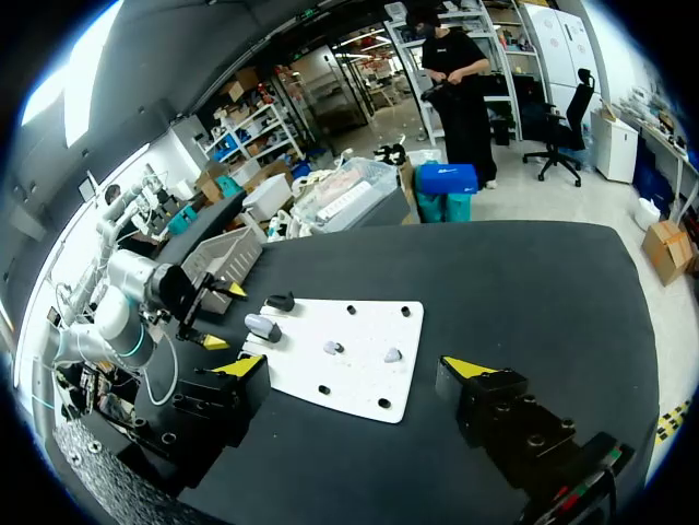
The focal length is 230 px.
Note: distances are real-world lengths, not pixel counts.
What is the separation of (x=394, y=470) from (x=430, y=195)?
1316mm

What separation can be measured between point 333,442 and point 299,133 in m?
3.744

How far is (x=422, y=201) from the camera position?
1.272 metres

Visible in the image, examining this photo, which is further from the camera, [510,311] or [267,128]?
[267,128]

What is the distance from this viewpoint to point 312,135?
326.9cm

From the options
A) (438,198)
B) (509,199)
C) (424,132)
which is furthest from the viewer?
(424,132)

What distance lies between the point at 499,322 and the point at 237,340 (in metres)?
0.446

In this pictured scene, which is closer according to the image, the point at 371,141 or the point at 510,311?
the point at 510,311

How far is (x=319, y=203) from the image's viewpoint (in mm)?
994

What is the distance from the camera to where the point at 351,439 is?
21.7cm

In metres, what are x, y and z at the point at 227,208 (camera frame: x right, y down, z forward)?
(-0.841, -0.441, 1.324)

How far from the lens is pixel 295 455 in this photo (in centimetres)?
22.0

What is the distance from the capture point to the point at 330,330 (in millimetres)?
325

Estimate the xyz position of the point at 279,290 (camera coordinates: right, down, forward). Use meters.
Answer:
(-0.153, 0.032, 0.453)

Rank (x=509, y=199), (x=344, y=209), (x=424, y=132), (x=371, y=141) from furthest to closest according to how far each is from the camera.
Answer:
(x=371, y=141), (x=424, y=132), (x=509, y=199), (x=344, y=209)

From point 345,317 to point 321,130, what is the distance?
4.139 metres

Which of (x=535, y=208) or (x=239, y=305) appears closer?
(x=239, y=305)

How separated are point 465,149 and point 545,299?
5.246ft

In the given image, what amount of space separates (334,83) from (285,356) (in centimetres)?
580.3

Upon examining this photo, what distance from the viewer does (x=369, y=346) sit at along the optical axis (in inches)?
11.19

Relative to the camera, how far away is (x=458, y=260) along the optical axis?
32.5 centimetres

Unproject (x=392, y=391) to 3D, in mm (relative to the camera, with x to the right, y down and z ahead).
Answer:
(43, 131, 233)

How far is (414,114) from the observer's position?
3876 mm
